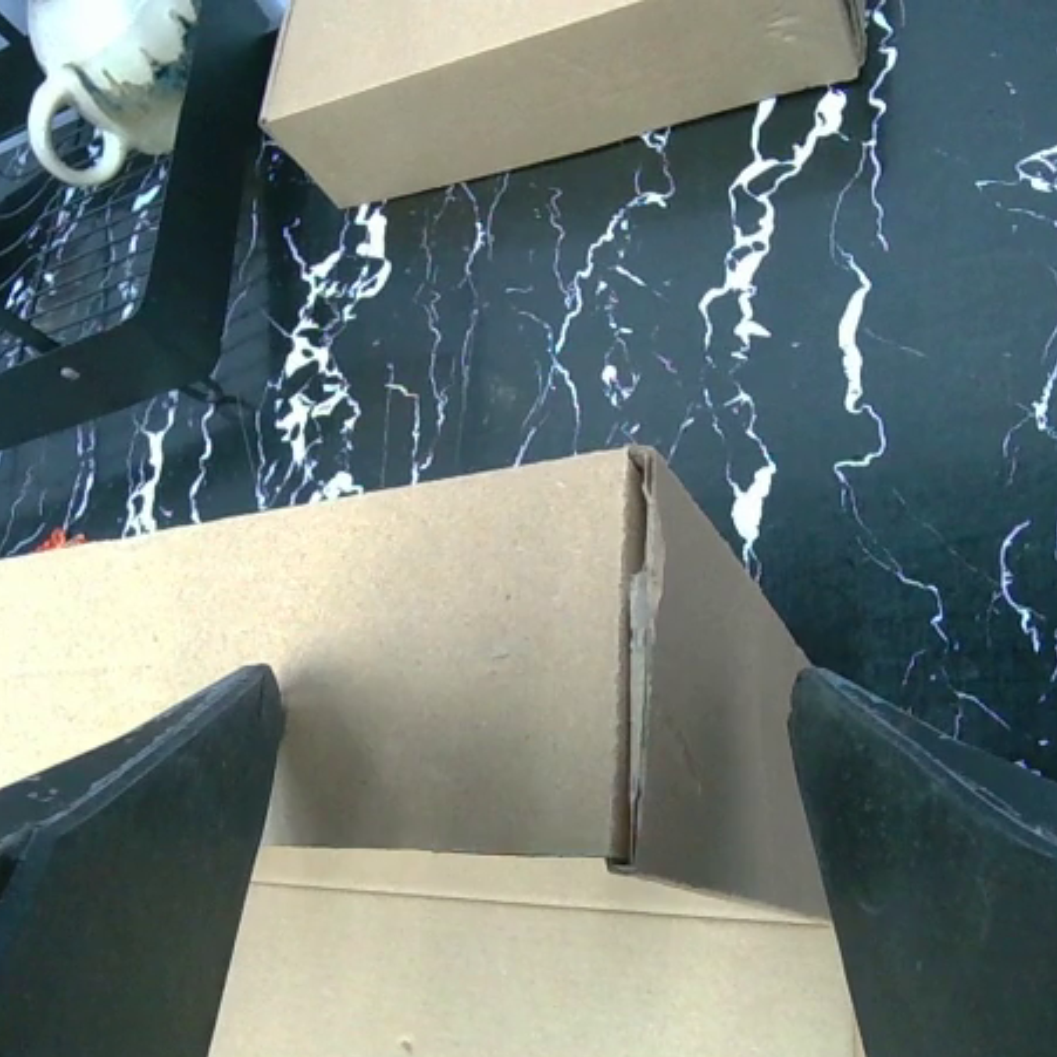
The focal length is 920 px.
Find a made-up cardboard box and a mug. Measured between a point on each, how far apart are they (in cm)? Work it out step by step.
Made-up cardboard box: pixel (397, 94), depth ≈ 39.1 cm
Mug: pixel (116, 57), depth ≈ 48.0 cm
Gap across the image ≈ 17.7 cm
Depth gap = 48.0 - 39.1 = 8.9 cm
Distance = √(gap across the image² + depth gap²) = √(17.7² + 8.9²) = 19.8 cm
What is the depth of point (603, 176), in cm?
39.7
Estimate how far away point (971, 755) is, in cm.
10.5
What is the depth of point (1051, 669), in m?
0.26
